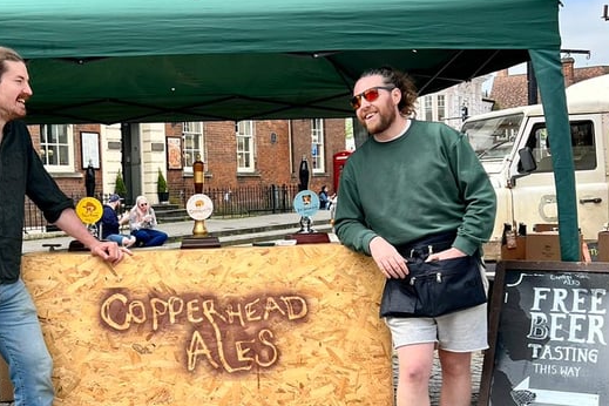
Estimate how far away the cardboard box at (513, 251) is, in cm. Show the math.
Endpoints: (500, 248), (526, 248)
True span ≈ 15.3 cm
Apparent span = 526 - 500 = 26 px
Focal length ≈ 750 px
Distance = focal length · true span / apparent span = 750 · 15.3 / 26 = 441.3 cm
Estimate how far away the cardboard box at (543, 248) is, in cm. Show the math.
Endpoints: (525, 245), (559, 245)
True span ≈ 21.0 cm
Apparent span = 559 - 525 = 34 px
Distance = focal length · true span / apparent span = 750 · 21.0 / 34 = 463.2 cm
